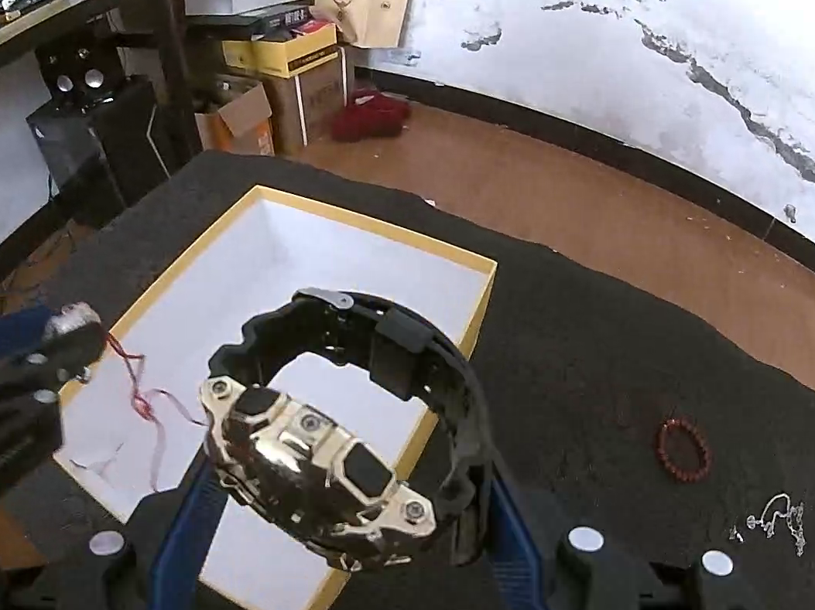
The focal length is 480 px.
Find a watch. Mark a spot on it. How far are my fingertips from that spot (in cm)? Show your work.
Where the fingertips would meet: pixel (351, 462), depth ~ 12.9 cm
Watch: pixel (282, 458), depth ~ 8.2 cm
Ahead = object depth - fingertip depth = 8.2 - 12.9 = -4.7 cm
Right of the fingertips ~ -1.3 cm
Down from the fingertips ~ -1.4 cm
Distance = sqrt(ahead**2 + right**2 + down**2) = sqrt((-4.7)**2 + (-1.3)**2 + (-1.4)**2) = 5.1 cm
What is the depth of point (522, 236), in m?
1.201
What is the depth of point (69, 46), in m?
0.825
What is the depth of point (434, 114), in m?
1.606
